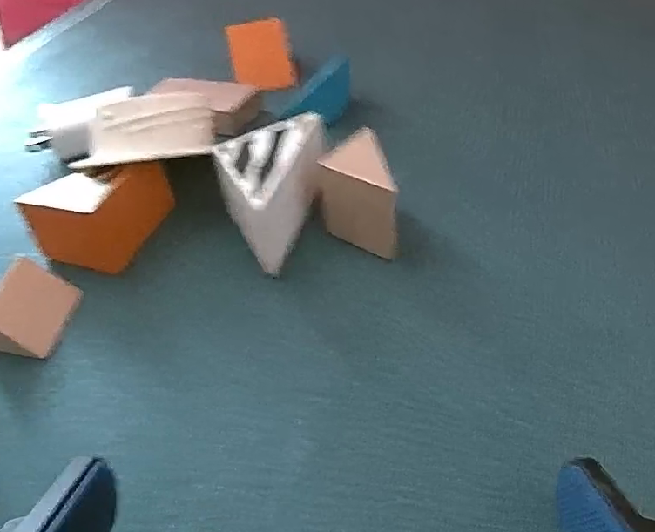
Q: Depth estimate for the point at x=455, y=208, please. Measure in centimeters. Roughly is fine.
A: The estimated depth of the point at x=455, y=208 from the camera is 19 cm.
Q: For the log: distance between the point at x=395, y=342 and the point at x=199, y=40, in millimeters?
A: Measured in 3D, the distance from the point at x=395, y=342 to the point at x=199, y=40 is 286 mm.
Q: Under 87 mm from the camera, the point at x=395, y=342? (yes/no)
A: No
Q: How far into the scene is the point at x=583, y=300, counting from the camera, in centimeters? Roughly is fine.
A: Along the camera's viewing axis, the point at x=583, y=300 is 16 cm out.
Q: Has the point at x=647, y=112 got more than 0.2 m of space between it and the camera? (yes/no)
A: Yes
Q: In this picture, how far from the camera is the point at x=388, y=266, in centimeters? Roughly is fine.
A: The point at x=388, y=266 has a depth from the camera of 17 cm.
